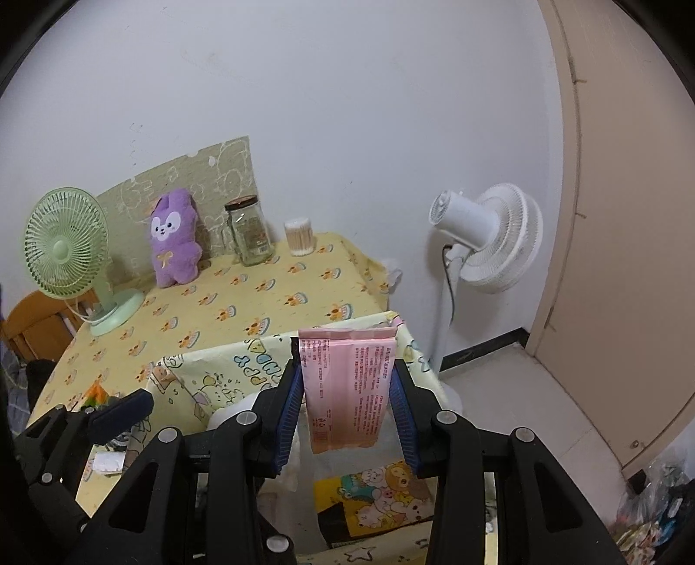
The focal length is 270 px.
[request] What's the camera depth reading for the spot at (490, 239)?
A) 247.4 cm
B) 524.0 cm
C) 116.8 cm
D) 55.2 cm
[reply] D
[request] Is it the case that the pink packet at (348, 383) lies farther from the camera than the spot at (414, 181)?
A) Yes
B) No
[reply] B
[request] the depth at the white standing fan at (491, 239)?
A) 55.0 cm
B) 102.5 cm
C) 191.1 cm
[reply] A
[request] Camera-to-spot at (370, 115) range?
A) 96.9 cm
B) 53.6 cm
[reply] B
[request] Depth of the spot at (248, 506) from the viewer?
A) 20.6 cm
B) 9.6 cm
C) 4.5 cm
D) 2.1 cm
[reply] C
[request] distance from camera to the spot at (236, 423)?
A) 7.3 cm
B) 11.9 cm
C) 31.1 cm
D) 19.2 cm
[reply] A
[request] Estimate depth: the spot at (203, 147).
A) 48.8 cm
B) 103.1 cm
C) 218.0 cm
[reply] A
